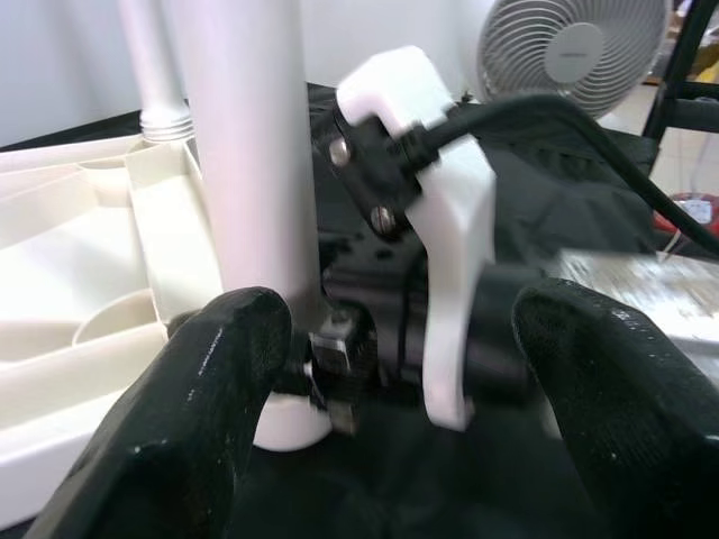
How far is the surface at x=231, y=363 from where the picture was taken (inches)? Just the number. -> 2.7
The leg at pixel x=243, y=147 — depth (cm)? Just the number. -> 12.1
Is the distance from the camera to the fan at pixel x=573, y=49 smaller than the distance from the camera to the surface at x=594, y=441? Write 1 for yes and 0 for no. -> 0
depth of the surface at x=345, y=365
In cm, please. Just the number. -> 12.8
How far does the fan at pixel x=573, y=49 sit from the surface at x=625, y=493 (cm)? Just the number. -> 54.6
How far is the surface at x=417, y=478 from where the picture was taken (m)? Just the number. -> 0.168
